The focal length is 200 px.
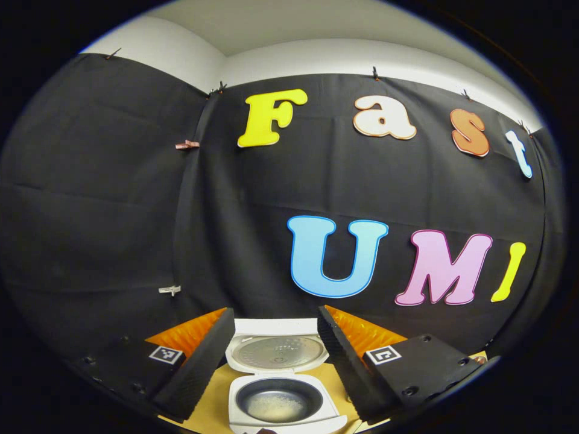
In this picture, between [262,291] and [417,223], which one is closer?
[417,223]

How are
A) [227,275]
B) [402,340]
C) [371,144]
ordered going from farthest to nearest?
[227,275] → [371,144] → [402,340]

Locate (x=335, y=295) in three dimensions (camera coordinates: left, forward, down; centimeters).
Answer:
(-15.5, 57.0, 28.6)

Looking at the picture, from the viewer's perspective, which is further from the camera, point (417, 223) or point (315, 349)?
point (417, 223)

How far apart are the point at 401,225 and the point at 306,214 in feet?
1.050

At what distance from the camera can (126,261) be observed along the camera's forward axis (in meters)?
0.501

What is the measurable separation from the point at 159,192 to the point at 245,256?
0.457 meters

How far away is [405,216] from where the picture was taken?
53.6 centimetres

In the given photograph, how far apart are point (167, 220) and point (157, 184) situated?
0.173m

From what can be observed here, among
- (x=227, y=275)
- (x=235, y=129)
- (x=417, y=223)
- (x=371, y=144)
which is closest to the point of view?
(x=417, y=223)

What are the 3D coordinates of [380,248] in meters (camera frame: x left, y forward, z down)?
(-0.291, 0.556, 0.111)

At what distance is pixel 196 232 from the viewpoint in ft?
2.388

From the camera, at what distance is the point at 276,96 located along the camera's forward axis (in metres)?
0.715

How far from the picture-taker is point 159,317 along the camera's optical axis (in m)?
0.580

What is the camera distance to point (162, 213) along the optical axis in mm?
657

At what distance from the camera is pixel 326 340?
0.111 meters

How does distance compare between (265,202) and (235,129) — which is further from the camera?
(235,129)

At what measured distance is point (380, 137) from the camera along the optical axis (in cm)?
57.7

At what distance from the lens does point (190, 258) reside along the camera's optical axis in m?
0.713

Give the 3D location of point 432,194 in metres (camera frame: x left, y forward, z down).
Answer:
(-0.473, 0.505, -0.087)

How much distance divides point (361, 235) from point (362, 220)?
0.176ft

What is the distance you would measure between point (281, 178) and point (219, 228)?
1.032 feet

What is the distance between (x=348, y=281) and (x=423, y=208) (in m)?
0.363
